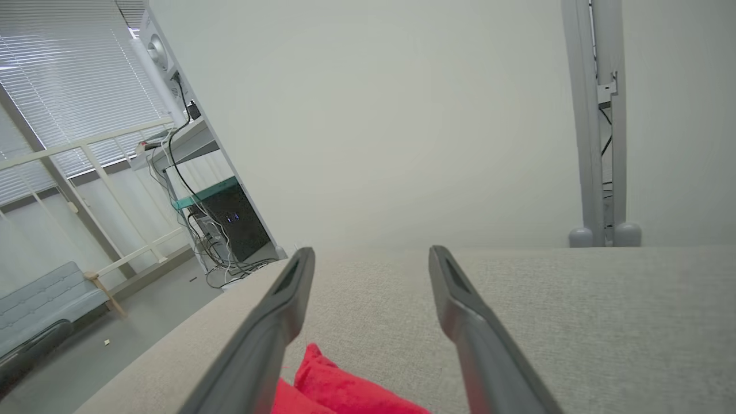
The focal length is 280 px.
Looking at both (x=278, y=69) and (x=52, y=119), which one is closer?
(x=278, y=69)

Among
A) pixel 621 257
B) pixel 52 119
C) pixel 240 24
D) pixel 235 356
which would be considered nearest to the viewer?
pixel 235 356

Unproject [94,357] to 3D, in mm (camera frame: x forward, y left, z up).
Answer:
(1686, 1689, -798)

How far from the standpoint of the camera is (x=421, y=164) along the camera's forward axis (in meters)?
0.658

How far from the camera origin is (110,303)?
2.228 m

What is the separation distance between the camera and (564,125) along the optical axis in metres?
0.485

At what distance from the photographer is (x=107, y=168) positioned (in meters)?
2.499

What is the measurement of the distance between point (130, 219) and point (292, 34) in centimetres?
280.8

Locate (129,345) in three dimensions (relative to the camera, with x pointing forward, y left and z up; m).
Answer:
(1.651, 1.424, -0.698)

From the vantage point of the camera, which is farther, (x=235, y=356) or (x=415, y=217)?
(x=415, y=217)

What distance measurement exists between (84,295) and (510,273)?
307.0 cm

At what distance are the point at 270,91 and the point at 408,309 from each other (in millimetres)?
729

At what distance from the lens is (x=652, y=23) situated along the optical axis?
14.65 inches

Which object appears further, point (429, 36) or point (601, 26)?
point (429, 36)

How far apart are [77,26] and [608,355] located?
3861 millimetres

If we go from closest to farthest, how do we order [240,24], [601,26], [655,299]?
[655,299] → [601,26] → [240,24]

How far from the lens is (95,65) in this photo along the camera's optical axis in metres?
2.426

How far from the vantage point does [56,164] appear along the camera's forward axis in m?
2.253

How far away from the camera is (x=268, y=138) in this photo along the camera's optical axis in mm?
867

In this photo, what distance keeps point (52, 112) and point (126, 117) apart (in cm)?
52.8

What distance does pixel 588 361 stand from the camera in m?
0.189

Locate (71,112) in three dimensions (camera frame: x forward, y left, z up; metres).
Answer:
(2.323, 2.547, 1.004)

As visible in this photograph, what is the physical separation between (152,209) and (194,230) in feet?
4.497
